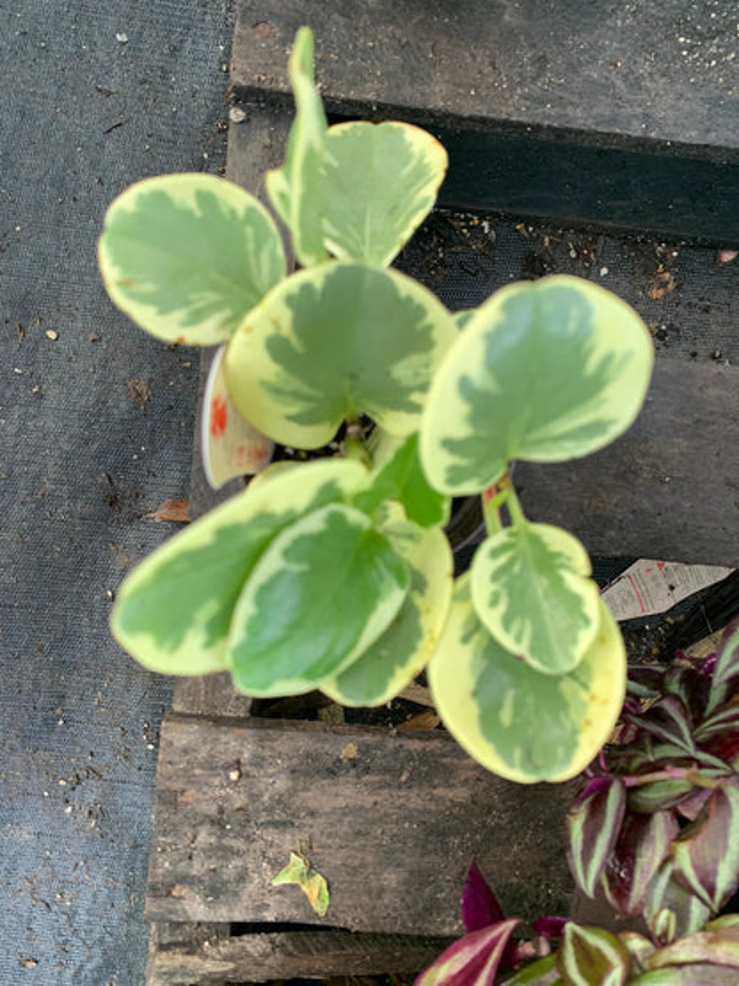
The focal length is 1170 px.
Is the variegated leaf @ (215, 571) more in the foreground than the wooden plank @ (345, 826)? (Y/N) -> Y
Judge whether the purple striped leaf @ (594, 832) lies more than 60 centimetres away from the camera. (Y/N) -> N
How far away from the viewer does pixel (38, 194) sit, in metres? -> 0.698 metres
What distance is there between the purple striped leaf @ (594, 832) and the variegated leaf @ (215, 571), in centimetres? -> 19.7 centimetres
